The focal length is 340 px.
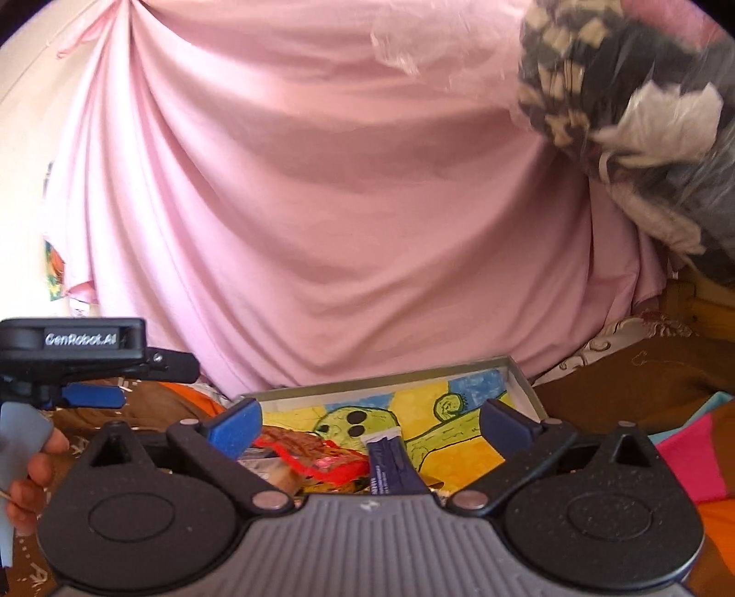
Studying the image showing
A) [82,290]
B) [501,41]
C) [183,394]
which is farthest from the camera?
[82,290]

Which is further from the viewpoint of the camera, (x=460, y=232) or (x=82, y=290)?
(x=82, y=290)

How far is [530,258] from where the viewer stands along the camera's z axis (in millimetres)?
392

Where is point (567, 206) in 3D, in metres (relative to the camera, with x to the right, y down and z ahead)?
(0.267, -0.153, 0.391)

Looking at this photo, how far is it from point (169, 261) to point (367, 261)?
0.280 meters

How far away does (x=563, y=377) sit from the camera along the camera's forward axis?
33.1cm

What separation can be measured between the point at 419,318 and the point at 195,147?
40.5 cm

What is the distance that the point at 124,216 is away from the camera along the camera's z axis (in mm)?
415

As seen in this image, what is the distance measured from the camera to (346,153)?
39.9 centimetres

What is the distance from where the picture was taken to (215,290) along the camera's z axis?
0.434m

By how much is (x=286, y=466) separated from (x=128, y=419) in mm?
200

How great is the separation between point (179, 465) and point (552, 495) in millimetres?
89

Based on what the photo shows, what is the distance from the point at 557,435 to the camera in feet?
0.254

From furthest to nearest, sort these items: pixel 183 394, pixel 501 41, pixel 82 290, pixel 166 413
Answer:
pixel 82 290 → pixel 183 394 → pixel 166 413 → pixel 501 41

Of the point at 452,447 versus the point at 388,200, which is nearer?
the point at 452,447

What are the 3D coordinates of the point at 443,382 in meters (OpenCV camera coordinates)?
(0.086, 0.076, 0.396)

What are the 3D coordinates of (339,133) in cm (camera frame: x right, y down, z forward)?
(-4.0, -23.6, 38.8)

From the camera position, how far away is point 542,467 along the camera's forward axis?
6.5 cm

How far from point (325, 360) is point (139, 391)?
0.811ft

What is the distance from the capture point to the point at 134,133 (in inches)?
15.86

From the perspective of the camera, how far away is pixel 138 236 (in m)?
0.411

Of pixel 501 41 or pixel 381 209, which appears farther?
pixel 381 209

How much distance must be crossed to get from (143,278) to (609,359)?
24.50 inches
